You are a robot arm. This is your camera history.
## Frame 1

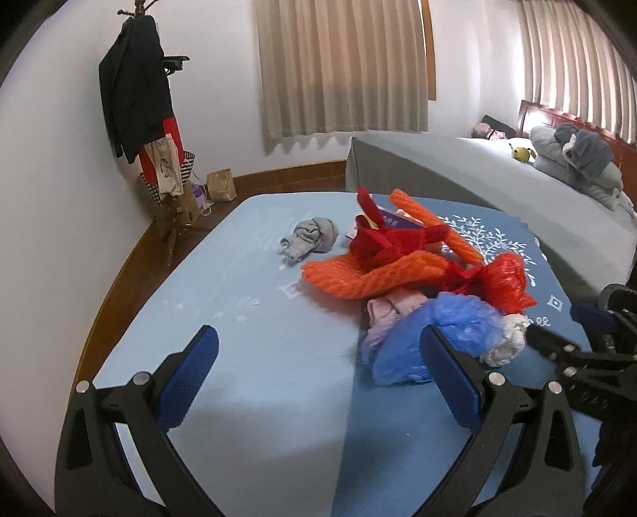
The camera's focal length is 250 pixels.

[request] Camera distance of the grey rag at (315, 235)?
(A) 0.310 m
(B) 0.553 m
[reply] A
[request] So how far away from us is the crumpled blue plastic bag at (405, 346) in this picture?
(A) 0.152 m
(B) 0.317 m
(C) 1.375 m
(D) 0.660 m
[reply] A
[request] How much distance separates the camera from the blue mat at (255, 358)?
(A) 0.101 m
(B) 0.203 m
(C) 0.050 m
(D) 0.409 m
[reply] B
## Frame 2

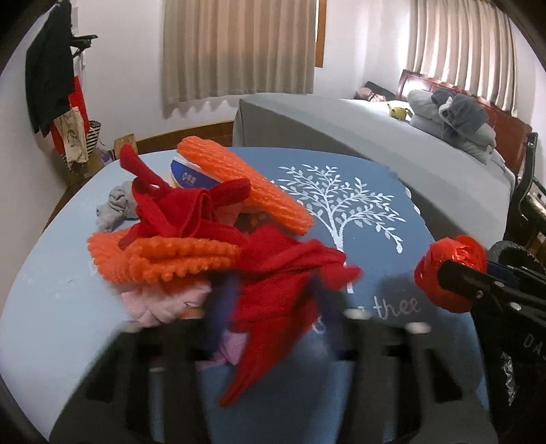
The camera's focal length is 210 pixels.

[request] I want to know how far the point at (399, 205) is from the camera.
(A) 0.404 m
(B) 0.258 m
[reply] B
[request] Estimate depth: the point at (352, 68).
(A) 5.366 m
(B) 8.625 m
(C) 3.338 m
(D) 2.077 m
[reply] D
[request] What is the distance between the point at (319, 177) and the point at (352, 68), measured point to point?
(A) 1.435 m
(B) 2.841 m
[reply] B
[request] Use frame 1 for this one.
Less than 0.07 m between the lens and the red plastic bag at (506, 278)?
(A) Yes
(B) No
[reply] B
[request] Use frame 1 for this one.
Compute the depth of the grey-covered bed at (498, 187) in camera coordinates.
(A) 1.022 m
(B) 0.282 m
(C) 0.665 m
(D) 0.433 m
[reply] C
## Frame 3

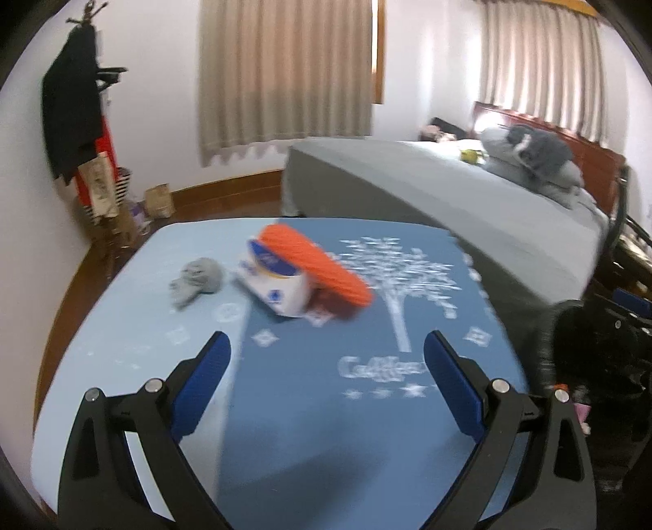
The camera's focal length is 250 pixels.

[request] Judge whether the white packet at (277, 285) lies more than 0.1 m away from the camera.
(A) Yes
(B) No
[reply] A
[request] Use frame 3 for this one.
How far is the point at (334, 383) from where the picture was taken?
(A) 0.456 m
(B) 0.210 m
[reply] B
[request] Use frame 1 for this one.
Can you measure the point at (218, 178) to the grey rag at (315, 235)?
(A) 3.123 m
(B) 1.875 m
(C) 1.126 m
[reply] B
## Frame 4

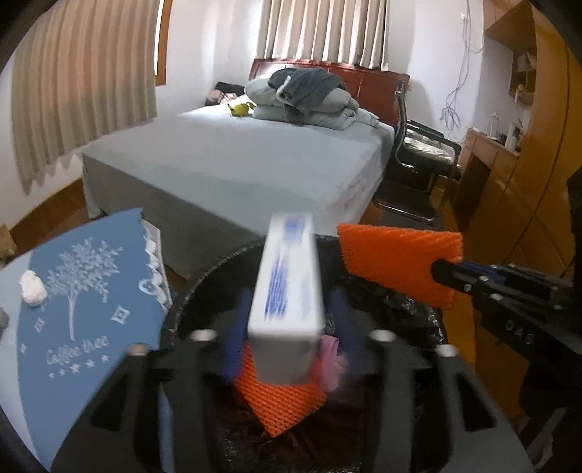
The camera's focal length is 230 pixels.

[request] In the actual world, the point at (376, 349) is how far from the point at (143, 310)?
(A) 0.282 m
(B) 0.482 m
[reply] A
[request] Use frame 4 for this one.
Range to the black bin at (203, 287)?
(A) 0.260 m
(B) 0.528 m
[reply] A
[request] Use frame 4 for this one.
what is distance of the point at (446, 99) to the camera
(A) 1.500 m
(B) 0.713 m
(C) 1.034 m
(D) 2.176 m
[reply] A
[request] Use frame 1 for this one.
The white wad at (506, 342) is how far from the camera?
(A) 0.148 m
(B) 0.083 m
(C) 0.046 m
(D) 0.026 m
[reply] A
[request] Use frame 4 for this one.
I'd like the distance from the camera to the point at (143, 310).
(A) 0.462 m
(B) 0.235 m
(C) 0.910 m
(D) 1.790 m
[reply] B
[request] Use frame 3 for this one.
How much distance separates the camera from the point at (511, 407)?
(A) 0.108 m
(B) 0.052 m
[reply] B
